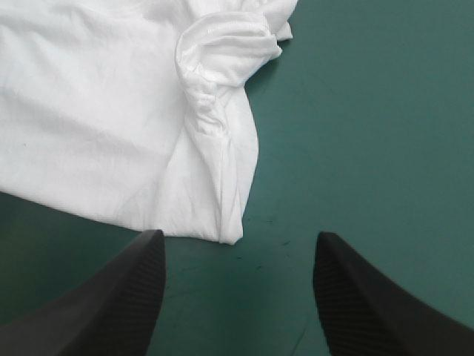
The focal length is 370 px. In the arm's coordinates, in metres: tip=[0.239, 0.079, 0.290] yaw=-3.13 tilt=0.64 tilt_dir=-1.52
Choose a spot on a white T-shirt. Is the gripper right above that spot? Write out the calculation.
White T-shirt: pixel (127, 129)
Spot straight below the gripper: (241, 261)
Offset right in the picture ≈ -0.110 m
Offset up in the picture ≈ 0.118 m
Picture right, in the arm's axes = (cos(yaw), sin(yaw)) = (cos(-3.13), sin(-3.13)) = (-1.000, -0.012)
Picture up, in the arm's axes = (-sin(yaw), cos(yaw)) = (0.012, -1.000)
Move = offset right * picture right + offset up * picture up = -0.110 * (-1.000, -0.012) + 0.118 * (0.012, -1.000) = (0.111, -0.117) m
Goal = tip + move = (0.239, 0.079) + (0.111, -0.117) = (0.350, -0.038) m
Distance to move = sqrt(0.111^2 + (-0.117)^2) = 0.161 m
Lined up (within 0.02 m)? 0.161 >= 0.02, so no
